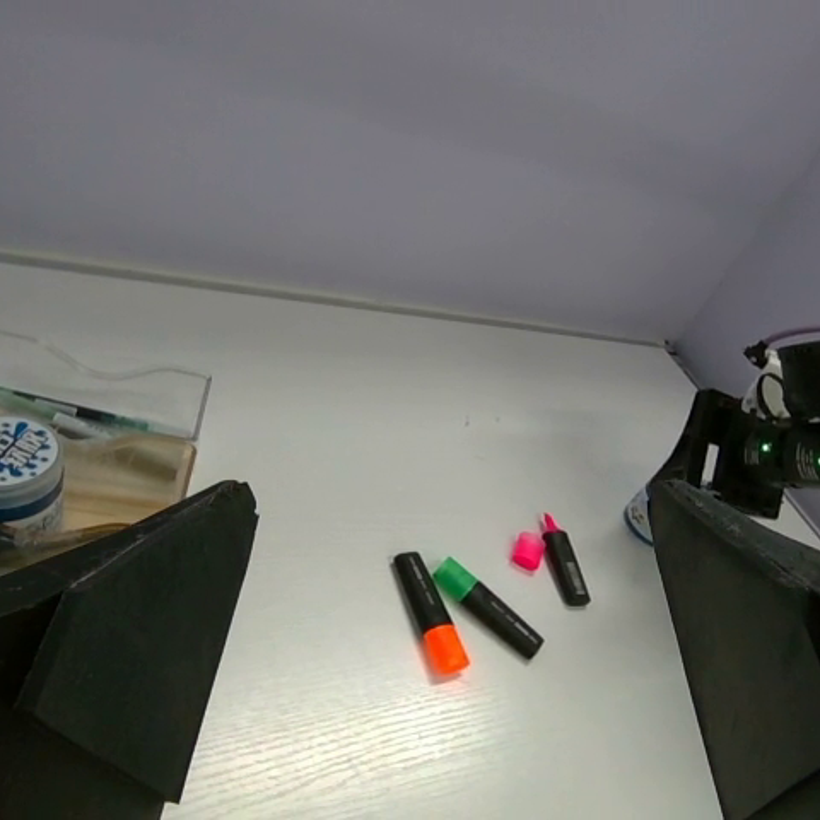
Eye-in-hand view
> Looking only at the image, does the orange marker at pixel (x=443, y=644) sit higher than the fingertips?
nope
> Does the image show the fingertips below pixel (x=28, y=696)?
nope
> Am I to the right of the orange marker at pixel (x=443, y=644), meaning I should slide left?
yep
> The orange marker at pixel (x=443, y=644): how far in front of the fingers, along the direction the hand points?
roughly 10.2 cm
